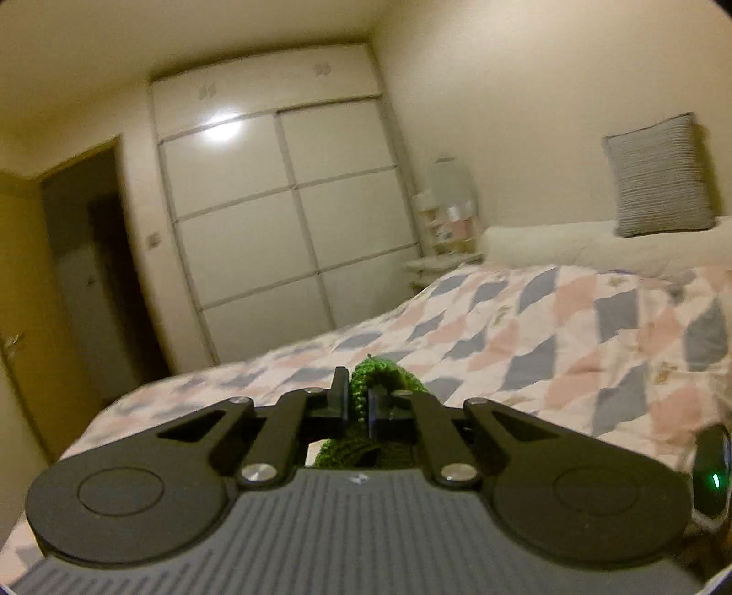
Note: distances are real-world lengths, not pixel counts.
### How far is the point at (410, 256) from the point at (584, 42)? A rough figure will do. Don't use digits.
six feet

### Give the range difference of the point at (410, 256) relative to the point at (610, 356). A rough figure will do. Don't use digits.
seven feet

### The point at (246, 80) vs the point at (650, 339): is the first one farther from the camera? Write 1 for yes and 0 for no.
1

